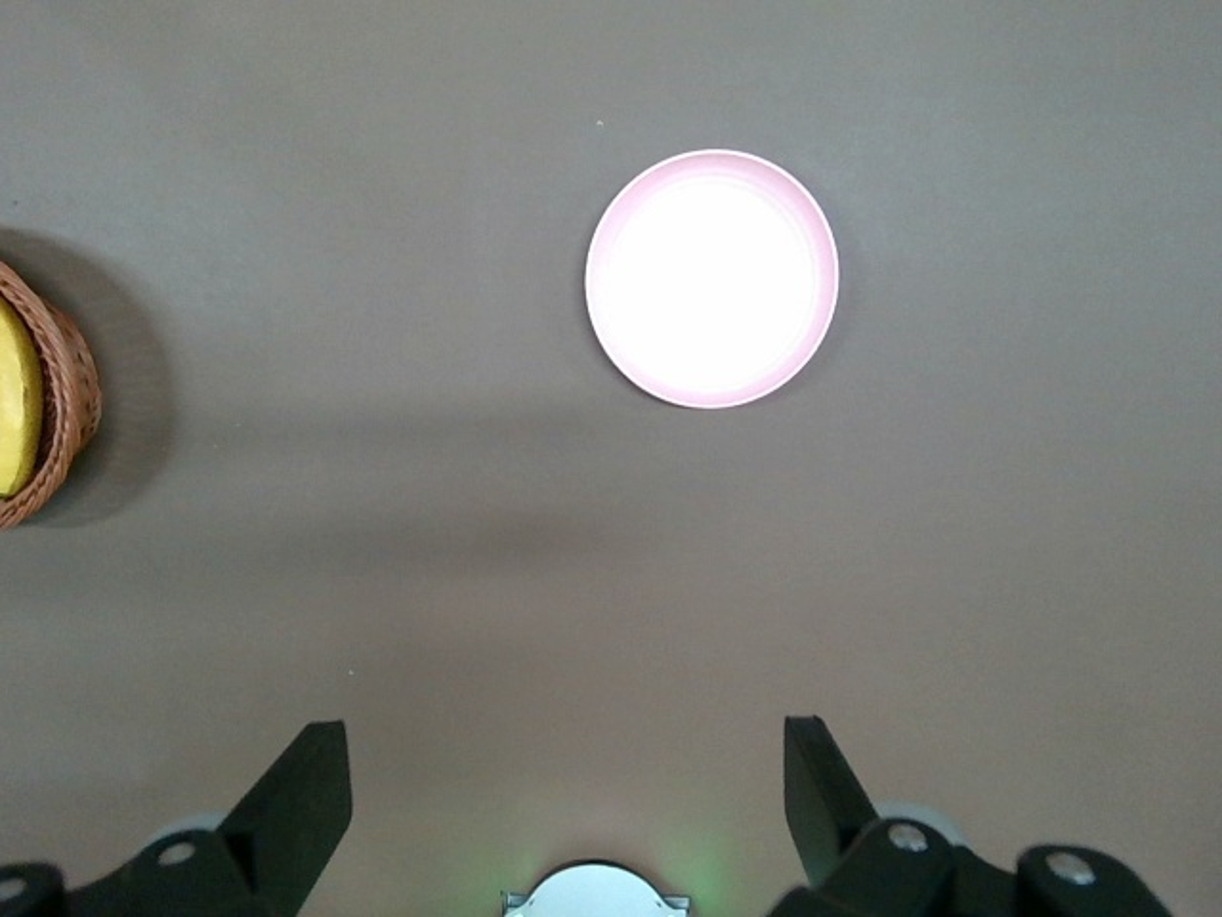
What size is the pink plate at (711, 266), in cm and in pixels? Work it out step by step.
Physical size ≈ 19.7 cm
Edge pixels: (712, 151), (712, 407)
Apparent size = 407 − 151 = 256 px
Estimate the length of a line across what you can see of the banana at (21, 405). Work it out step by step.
Physical size ≈ 13.3 cm
Edge pixels: (21, 319), (21, 486)
Apparent size = 486 − 319 = 167 px
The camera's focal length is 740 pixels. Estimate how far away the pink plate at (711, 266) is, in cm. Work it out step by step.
Depth = focal length × physical size ÷ apparent size = 740 × 19.7 ÷ 256 = 56.9 cm
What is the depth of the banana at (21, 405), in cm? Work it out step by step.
Depth = focal length × physical size ÷ apparent size = 740 × 13.3 ÷ 167 = 58.9 cm
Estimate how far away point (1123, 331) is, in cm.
59.5
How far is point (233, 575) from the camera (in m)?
0.664
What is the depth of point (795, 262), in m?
0.580
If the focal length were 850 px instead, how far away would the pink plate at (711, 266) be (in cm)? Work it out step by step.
Depth = focal length × physical size ÷ apparent size = 850 × 19.7 ÷ 256 = 65.4 cm
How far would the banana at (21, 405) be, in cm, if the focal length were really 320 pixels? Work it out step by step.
Depth = focal length × physical size ÷ apparent size = 320 × 13.3 ÷ 167 = 25.5 cm
